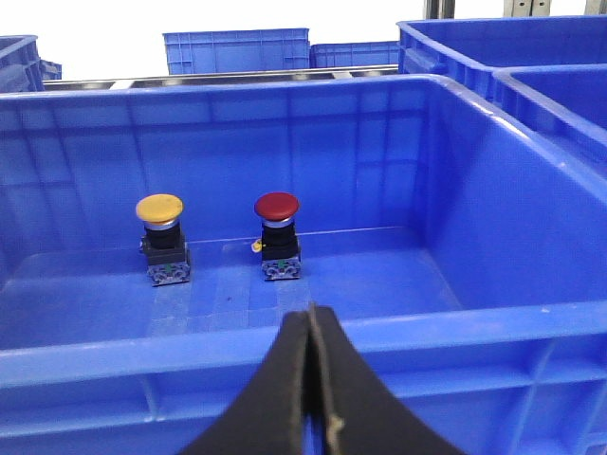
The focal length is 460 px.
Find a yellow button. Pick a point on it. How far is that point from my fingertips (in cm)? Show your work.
Where the fingertips would meet: pixel (310, 343), depth ~ 11.7 cm
Yellow button: pixel (159, 211), depth ~ 38.1 cm
Forward = object depth - fingertip depth = 38.1 - 11.7 = 26.4 cm
Right of the fingertips ~ -12.1 cm
Down from the fingertips ~ -3.7 cm
Straight-line distance = sqrt(forward**2 + right**2 + down**2) = sqrt(26.4**2 + (-12.1)**2 + (-3.7)**2) = 29.3 cm
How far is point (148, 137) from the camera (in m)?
0.409
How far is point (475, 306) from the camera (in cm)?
35.6
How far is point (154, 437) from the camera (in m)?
0.168
